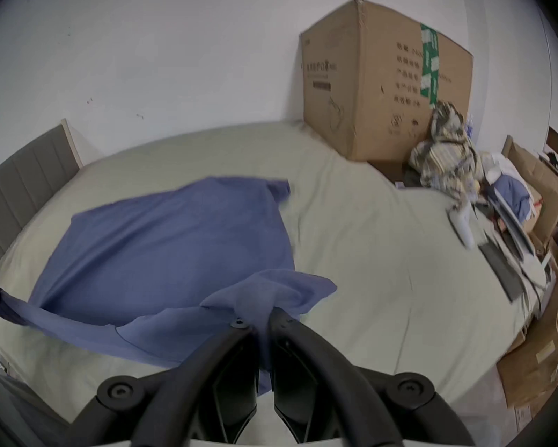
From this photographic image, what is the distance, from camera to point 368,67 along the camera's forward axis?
0.39 m

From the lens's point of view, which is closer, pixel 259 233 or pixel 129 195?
pixel 259 233

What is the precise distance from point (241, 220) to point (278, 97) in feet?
2.92

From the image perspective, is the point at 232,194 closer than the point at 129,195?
Yes

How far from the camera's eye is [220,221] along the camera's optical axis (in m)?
0.35

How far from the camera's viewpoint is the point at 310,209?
38.8cm

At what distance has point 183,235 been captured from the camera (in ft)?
1.08

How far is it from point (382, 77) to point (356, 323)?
59.1 cm

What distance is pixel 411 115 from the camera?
47.9 centimetres

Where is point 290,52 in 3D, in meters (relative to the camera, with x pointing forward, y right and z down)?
(0.773, 0.076, -0.872)

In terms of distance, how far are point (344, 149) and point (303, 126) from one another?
39.2 cm

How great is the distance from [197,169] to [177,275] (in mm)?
376

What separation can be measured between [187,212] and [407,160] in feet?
2.30

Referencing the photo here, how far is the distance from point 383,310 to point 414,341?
0.07 metres

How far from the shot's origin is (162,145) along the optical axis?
2.685 ft

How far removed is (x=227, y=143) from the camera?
71.9cm

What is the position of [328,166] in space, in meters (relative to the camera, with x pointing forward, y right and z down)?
(0.536, 0.141, -0.161)

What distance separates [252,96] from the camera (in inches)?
35.57

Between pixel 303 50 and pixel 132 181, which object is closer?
pixel 132 181

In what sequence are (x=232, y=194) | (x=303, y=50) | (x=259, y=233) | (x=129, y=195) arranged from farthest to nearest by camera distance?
(x=303, y=50), (x=129, y=195), (x=232, y=194), (x=259, y=233)

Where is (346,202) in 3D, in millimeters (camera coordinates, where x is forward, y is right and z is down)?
(406, 143, -45)

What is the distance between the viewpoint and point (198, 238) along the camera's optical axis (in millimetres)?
324

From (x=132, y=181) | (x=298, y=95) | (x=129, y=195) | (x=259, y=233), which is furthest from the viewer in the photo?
(x=298, y=95)
